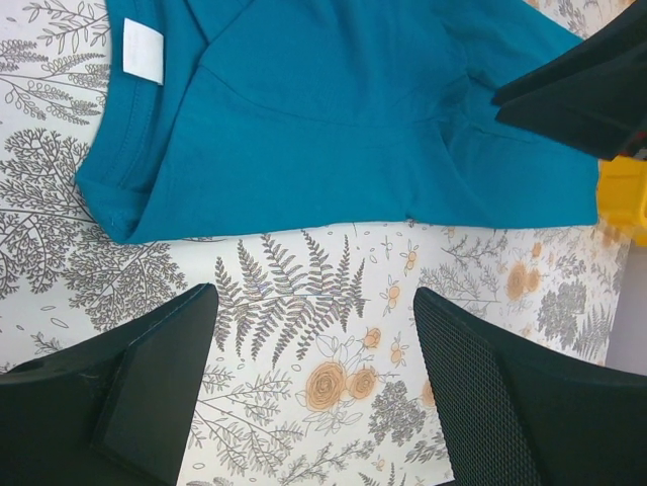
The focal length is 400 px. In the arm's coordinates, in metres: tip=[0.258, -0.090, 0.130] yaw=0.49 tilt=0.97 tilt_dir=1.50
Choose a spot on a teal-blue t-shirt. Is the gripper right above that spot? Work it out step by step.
Teal-blue t-shirt: at (299, 113)
Going straight down, the gripper lands at: (197, 260)
Offset right in the picture ≈ 0.070 m
Offset up in the picture ≈ 0.094 m
Picture right, in the arm's axes = (cos(yaw), sin(yaw)) = (cos(0.49), sin(0.49)) = (0.882, 0.471)
Picture up, in the arm's axes = (-sin(yaw), cos(yaw)) = (-0.471, 0.882)
Move = offset right × picture right + offset up × picture up = 0.070 × (0.882, 0.471) + 0.094 × (-0.471, 0.882) = (0.017, 0.116) m
Goal = tip + move = (0.258, -0.090) + (0.017, 0.116) = (0.275, 0.026) m
Length of the move = √(0.017² + 0.116²) = 0.117 m
Lined up (within 0.02 m)? 0.117 ≥ 0.02, so no
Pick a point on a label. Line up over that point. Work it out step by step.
Label: at (143, 41)
Going straight down, the gripper lands at: (197, 260)
Offset right in the picture ≈ -0.030 m
Offset up in the picture ≈ 0.118 m
Picture right, in the arm's axes = (cos(yaw), sin(yaw)) = (cos(0.49), sin(0.49)) = (0.882, 0.471)
Picture up, in the arm's axes = (-sin(yaw), cos(yaw)) = (-0.471, 0.882)
Move = offset right × picture right + offset up × picture up = -0.030 × (0.882, 0.471) + 0.118 × (-0.471, 0.882) = (-0.082, 0.090) m
Goal = tip + move = (0.258, -0.090) + (-0.082, 0.090) = (0.176, 0.000) m
Length of the move = √((-0.082)² + 0.090²) = 0.122 m
Lined up already (within 0.02 m)? 0.122 ≥ 0.02, so no
